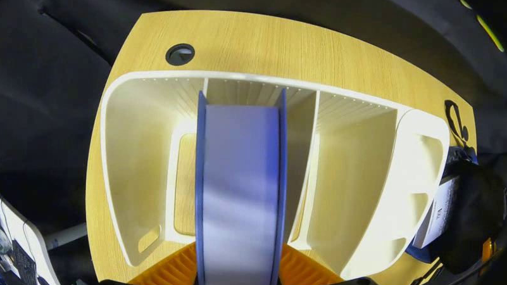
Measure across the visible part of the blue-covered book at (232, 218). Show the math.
Physical size ≈ 4.5 cm
Endpoints: (195, 218), (284, 218)
Apparent size = 284 - 195 = 89 px
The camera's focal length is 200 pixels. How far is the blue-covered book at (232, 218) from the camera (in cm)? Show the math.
Distance = focal length · physical size / apparent size = 200 · 4.5 / 89 = 10.1 cm
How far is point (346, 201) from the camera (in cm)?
19.9
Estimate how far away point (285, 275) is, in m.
0.091
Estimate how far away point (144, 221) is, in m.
0.217
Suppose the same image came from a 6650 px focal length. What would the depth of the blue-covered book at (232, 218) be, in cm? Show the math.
Distance = focal length · physical size / apparent size = 6650 · 4.5 / 89 = 336.2 cm
